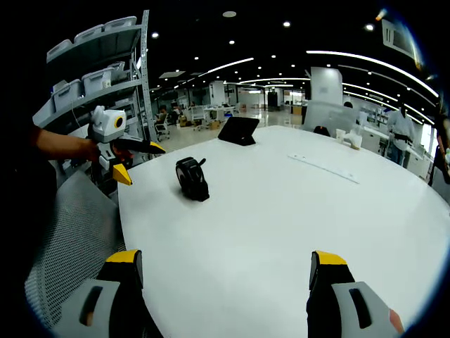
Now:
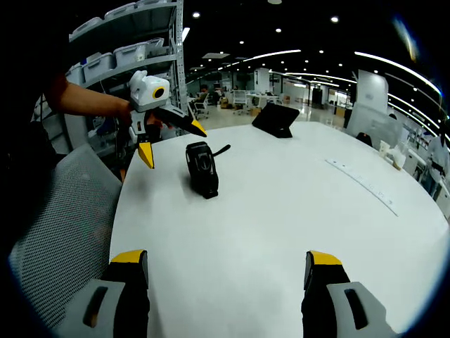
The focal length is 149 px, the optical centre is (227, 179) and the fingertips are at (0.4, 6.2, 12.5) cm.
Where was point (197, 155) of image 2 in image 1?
[189, 167]
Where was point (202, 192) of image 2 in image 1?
[197, 197]
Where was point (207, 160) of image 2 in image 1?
[198, 170]
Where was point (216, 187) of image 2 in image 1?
[207, 191]
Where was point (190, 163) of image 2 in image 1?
[183, 176]
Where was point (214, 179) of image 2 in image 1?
[204, 185]
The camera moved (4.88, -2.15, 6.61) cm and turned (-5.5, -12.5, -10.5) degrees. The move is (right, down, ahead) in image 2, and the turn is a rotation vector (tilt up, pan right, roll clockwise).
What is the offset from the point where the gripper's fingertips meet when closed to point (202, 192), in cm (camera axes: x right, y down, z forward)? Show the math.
Same point in image 1: (197, 197)
Lens distortion: small
Corrected for the turn = (197, 197) rotated by (5.5, 12.5, 10.5) degrees = (228, 180)
Shift in x = 228 - 202 = 26 px
Pixels from centre = 228 - 227 = 1 px
Depth = (focal length * move right - pixels from centre * move ahead) / shift = (149 * 4.88 - 1 * 6.61) / 26 = (727.12 - 6.61) / 26 = 720.51 / 26 = 27.7 cm
Right of the camera = (x - centre x) * depth / focal length = (202 - 227) * 27.7 / 149 = -4.6 cm
Down from the camera = (y - centre y) * depth / focal length = (192 - 179) * 27.7 / 149 = 2.4 cm
From the fingertips = (right, down, depth) - fingertips = (-4.6, 2.4, 27.7) - (0.4, 6.2, 12.5) = (-5.0, -3.8, 15.2) cm
Between the fingers? no
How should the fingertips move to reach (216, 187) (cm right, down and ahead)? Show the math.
Same point in image 1: (207, 191)
Lens distortion: small
Corrected for the turn = (207, 191) rotated by (5.5, 12.5, 10.5) degrees = (239, 176)
Shift in x = 239 - 216 = 23 px
Pixels from centre = 239 - 227 = 12 px
Depth = (focal length * move right - pixels from centre * move ahead) / shift = (149 * 4.88 - 12 * 6.61) / 23 = (727.12 - 79.32) / 23 = 647.8 / 23 = 28.2 cm
Right of the camera = (x - centre x) * depth / focal length = (216 - 227) * 28.2 / 149 = -2.1 cm
Down from the camera = (y - centre y) * depth / focal length = (187 - 179) * 28.2 / 149 = 1.5 cm
From the fingertips = (right, down, depth) - fingertips = (-2.1, 1.5, 28.2) - (0.4, 6.2, 12.5) = (-2.5, -4.7, 15.7) cm
Between the fingers? no
